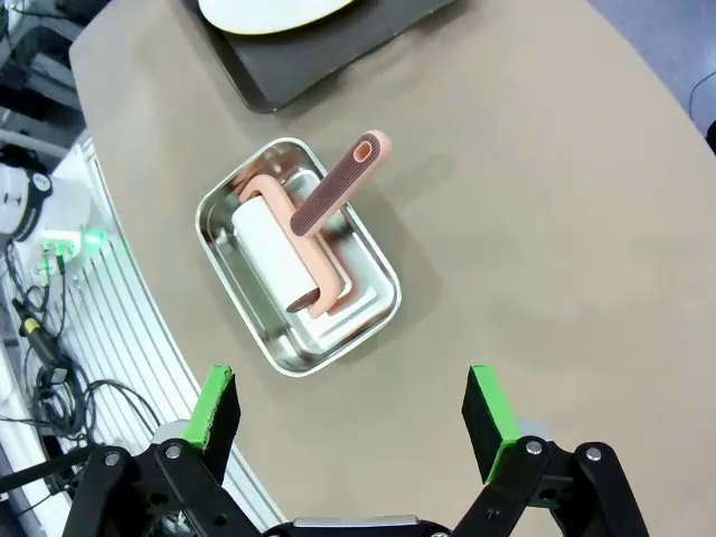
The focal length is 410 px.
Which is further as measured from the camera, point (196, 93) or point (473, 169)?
point (196, 93)

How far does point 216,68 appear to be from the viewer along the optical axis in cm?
42.0

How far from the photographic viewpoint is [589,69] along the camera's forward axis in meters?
0.326

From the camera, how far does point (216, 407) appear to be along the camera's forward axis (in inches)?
4.34

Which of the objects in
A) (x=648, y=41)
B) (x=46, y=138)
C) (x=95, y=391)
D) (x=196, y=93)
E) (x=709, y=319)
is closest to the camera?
(x=709, y=319)

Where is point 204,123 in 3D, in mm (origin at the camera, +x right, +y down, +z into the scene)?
(-178, -172, 418)

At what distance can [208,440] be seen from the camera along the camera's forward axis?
98 millimetres

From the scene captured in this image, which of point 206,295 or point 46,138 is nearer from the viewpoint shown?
point 206,295

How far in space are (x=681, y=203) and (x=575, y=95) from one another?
149 mm

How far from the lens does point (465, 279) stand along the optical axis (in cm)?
34.8

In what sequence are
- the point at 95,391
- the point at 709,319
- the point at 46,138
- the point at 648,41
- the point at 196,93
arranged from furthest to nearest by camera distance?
1. the point at 46,138
2. the point at 648,41
3. the point at 95,391
4. the point at 196,93
5. the point at 709,319

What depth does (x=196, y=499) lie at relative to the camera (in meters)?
0.073

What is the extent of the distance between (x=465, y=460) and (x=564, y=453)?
279mm

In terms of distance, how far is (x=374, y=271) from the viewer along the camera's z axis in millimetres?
358

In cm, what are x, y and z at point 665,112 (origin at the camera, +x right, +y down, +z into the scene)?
(31.1, -16.5, 30.5)

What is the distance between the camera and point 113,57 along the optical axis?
46.8 cm

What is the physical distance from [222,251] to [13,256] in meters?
0.701

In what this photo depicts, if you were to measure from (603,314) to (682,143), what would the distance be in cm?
20.0

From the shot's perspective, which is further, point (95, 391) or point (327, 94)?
point (95, 391)

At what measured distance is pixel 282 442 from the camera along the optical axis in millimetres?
377

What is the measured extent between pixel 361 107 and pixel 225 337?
26.8cm

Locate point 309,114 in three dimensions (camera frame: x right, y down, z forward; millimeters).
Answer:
(-52, -163, 389)
